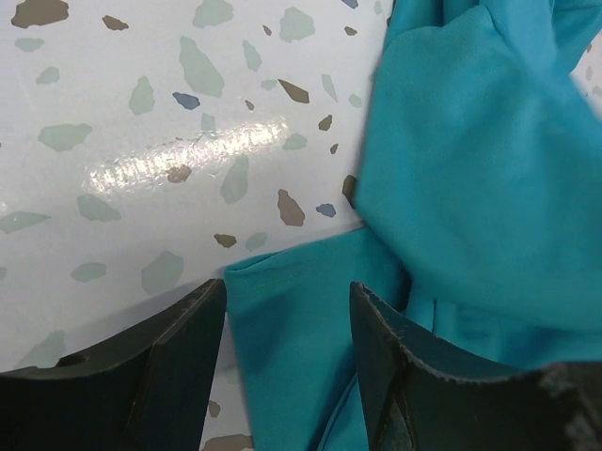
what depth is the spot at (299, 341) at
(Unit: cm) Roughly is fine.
approximately 18 cm

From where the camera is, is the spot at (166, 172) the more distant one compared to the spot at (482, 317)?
no

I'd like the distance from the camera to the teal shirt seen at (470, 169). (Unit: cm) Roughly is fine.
approximately 18 cm

